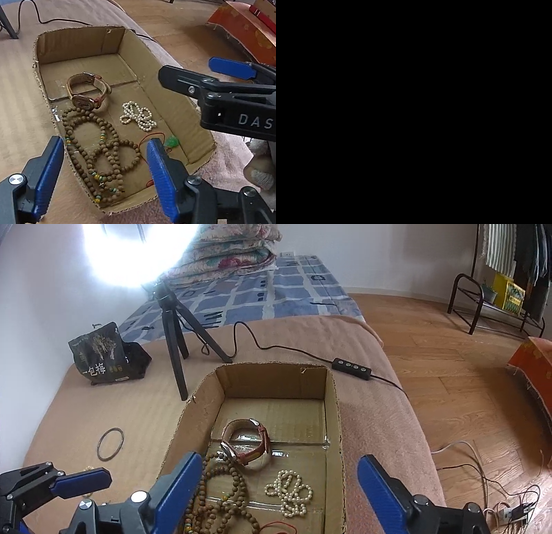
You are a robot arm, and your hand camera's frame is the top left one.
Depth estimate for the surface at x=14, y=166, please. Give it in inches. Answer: 8 in.
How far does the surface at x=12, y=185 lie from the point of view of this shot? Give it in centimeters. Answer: 7 cm.
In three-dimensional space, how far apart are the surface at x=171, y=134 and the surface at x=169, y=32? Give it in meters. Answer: 1.07 m.
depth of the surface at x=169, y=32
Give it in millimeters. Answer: 1207 mm.
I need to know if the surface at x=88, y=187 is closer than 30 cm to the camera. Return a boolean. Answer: True
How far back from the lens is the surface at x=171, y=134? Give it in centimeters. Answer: 30 cm.
